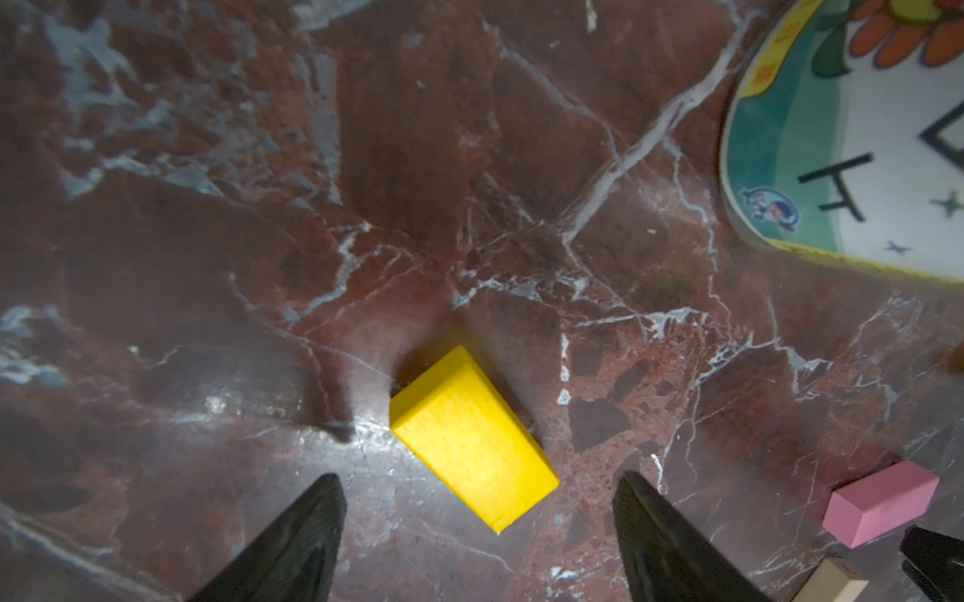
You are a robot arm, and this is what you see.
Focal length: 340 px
(1) Would a finger opening of 50 mm be wide enough for the yellow block near (x=453, y=421)? Reply YES or NO.
Solution: YES
(2) camera fixed. does the tan block near (x=835, y=584) move left or right to get centred horizontally?
Solution: Left
(3) relative to the tan block near (x=835, y=584), is the yellow block near (x=453, y=421) left or right in the picture?
Solution: Left
(4) Thinking about the tan block near (x=835, y=584), would the yellow block near (x=453, y=421) need to go farther away from the camera or closer to the camera to end up in the same spot?
Solution: Farther
(5) The yellow block near (x=453, y=421) won't move. To reach it, does the tan block near (x=835, y=584) go up or down in the image?
Solution: Up
